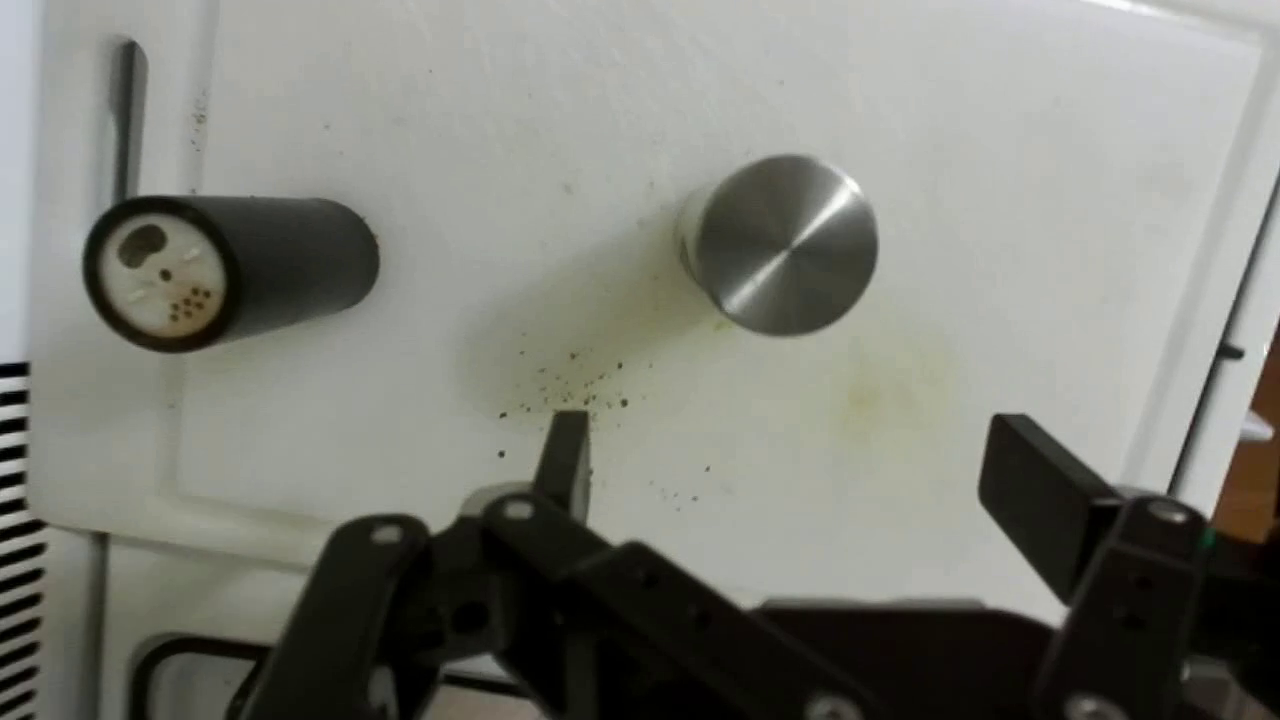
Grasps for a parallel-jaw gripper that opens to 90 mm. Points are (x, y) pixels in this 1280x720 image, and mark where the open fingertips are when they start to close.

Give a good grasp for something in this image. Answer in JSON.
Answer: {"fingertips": [[740, 356], [790, 121]]}

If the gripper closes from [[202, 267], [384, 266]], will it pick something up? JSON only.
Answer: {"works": false, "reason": "finger_hits_object"}

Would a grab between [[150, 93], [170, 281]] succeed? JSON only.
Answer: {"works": false, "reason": "finger_hits_object"}

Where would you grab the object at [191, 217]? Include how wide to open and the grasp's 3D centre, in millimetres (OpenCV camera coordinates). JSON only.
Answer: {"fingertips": [[204, 159], [259, 369]], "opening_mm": 58, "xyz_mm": [-114, -26, 202]}

